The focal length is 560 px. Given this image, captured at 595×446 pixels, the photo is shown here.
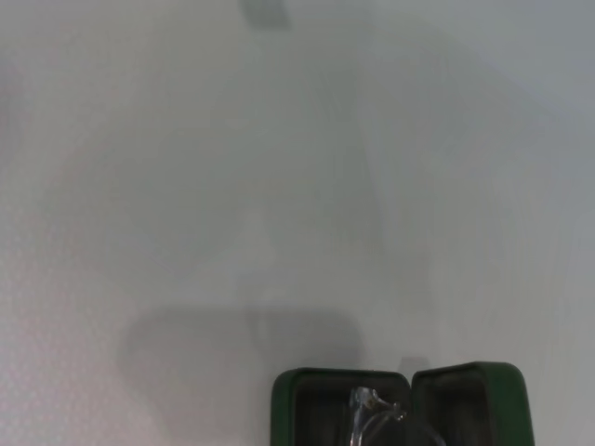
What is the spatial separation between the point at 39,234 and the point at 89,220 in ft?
0.063

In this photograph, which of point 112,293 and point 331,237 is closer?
point 112,293

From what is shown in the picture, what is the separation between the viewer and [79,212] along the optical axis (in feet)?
0.742

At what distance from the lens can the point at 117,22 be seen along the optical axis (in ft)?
0.861

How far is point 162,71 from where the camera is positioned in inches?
10.62

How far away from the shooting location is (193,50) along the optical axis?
28.6 cm

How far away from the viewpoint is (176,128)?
0.262 meters

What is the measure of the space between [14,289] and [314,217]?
14.5 centimetres

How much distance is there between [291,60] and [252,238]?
11.4 centimetres

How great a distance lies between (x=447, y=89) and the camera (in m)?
0.388

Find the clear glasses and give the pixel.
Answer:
[371,409]

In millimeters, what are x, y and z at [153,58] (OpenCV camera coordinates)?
(-71, -79, 269)

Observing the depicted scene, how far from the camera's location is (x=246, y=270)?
263 millimetres

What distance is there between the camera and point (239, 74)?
11.74 inches

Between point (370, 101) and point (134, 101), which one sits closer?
point (134, 101)

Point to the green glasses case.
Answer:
[465, 400]

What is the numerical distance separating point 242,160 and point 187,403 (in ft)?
0.386

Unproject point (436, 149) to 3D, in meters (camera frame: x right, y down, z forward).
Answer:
(0.086, -0.049, 0.365)
